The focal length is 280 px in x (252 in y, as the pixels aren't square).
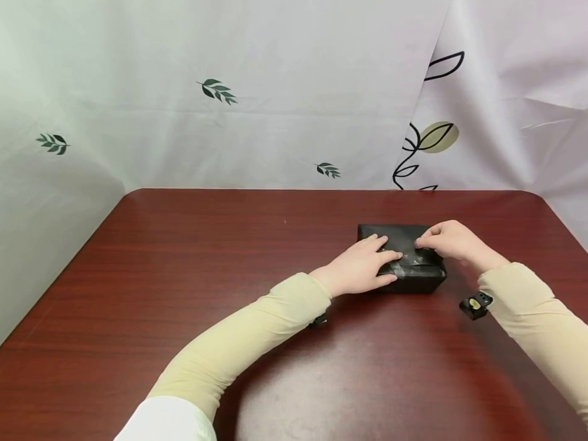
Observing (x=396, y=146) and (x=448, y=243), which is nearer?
(x=448, y=243)

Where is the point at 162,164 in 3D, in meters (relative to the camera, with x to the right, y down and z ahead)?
(-0.295, -0.140, 0.655)

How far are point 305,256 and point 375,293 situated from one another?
15.0cm

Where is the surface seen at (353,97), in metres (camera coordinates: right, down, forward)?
(0.107, -0.244, 0.499)

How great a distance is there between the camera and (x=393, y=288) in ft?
1.523

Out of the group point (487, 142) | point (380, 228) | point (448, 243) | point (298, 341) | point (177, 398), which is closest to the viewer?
point (177, 398)

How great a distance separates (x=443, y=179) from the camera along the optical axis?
625 millimetres

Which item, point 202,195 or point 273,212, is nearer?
point 273,212

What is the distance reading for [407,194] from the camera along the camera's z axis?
67.7 cm

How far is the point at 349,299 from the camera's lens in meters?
0.480

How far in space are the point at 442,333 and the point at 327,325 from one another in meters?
0.179

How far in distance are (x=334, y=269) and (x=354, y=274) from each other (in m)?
0.028

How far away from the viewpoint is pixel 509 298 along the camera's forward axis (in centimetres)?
31.0

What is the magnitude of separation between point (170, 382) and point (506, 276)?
393mm

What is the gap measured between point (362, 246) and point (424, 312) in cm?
16.3

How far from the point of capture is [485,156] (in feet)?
1.896

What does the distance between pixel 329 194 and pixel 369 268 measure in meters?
0.341

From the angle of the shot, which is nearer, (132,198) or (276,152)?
(276,152)

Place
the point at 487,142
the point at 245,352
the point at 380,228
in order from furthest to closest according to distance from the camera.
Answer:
1. the point at 487,142
2. the point at 380,228
3. the point at 245,352

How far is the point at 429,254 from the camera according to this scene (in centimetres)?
44.9

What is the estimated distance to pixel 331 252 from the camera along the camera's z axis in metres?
0.550

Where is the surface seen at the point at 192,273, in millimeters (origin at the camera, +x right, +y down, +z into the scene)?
(-189, 110, 541)

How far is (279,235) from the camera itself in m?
0.594
